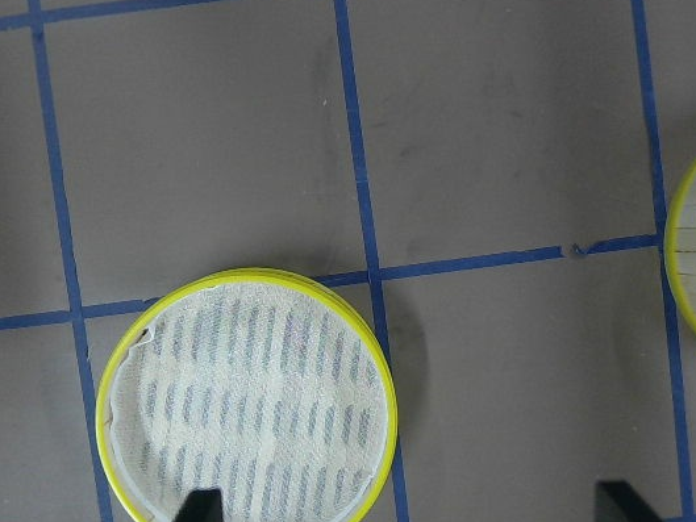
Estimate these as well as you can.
[request] What is the depth value of the surface at [432, 452] in cm?
[reply] 49.9 cm
[request] The surface at [428, 278] — depth in cm?
[reply] 49.5 cm
[request] If I drew a straight line from the surface at [432, 452] to the surface at [250, 300], how long would it be in cm?
[reply] 19.7 cm
[request] Let me know the depth of the surface at [262, 49]. (Unit: cm)
[reply] 49.1 cm
[request] What is the distance between the camera and the surface at [255, 484] in cm?
[reply] 46.0 cm
[request] Camera distance of the surface at [19, 24] in cm?
[reply] 49.4 cm
[request] Compute the norm of the vector from the surface at [19, 24] to the surface at [428, 278]. (Unit: cm)
[reply] 38.6 cm
[request] Let me know the depth of the surface at [250, 300]. (Unit: cm)
[reply] 45.5 cm
